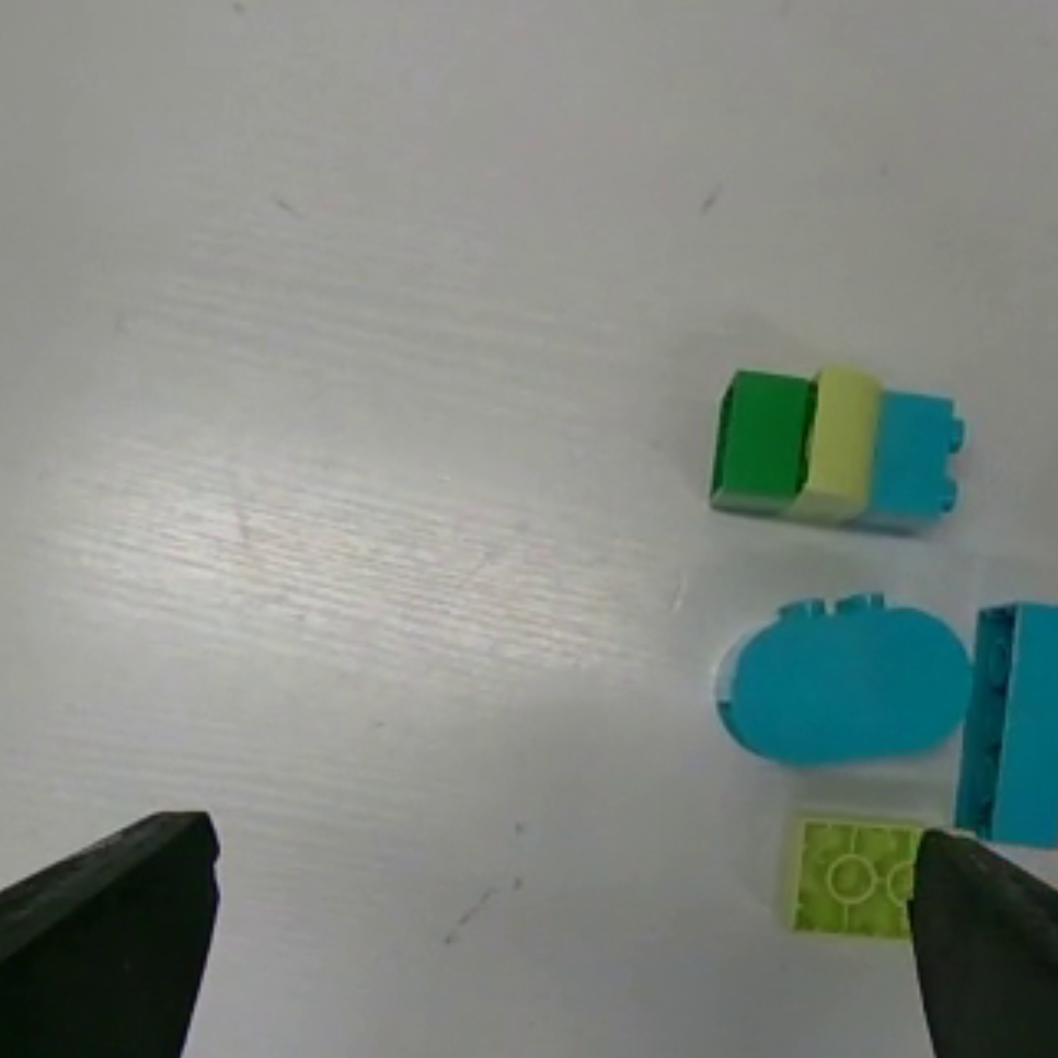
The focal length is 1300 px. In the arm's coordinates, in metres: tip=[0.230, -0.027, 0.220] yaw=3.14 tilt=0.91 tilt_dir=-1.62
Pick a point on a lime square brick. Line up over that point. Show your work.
Lime square brick: pixel (862, 869)
Spot straight below the gripper: (539, 788)
Offset right in the image ≈ 0.086 m
Offset up in the image ≈ -0.021 m
Image right, in the arm's axes = (cos(yaw), sin(yaw)) = (cos(3.14), sin(3.14)) = (-1.000, 0.002)
Image up, in the arm's axes = (-sin(yaw), cos(yaw)) = (-0.002, -1.000)
Move = offset right · image right + offset up · image up = 0.086 · (-1.000, 0.002) + (-0.021) · (-0.002, -1.000) = (-0.086, 0.021) m
Target = tip + move = (0.230, -0.027) + (-0.086, 0.021) = (0.144, -0.006) m
Distance to move = √((-0.086)² + 0.021²) = 0.089 m
Lined up already (within 0.02 m)? 0.089 ≥ 0.02, so no
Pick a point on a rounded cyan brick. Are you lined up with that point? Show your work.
Rounded cyan brick: pixel (846, 681)
Spot straight below the gripper: (539, 788)
Offset right in the image ≈ 0.078 m
Offset up in the image ≈ 0.028 m
Image right, in the arm's axes = (cos(yaw), sin(yaw)) = (cos(3.14), sin(3.14)) = (-1.000, 0.002)
Image up, in the arm's axes = (-sin(yaw), cos(yaw)) = (-0.002, -1.000)
Move = offset right · image right + offset up · image up = 0.078 · (-1.000, 0.002) + 0.028 · (-0.002, -1.000) = (-0.078, -0.028) m
Target = tip + move = (0.230, -0.027) + (-0.078, -0.028) = (0.152, -0.055) m
Distance to move = √((-0.078)² + (-0.028)²) = 0.083 m
Lined up (within 0.02 m)? 0.083 ≥ 0.02, so no
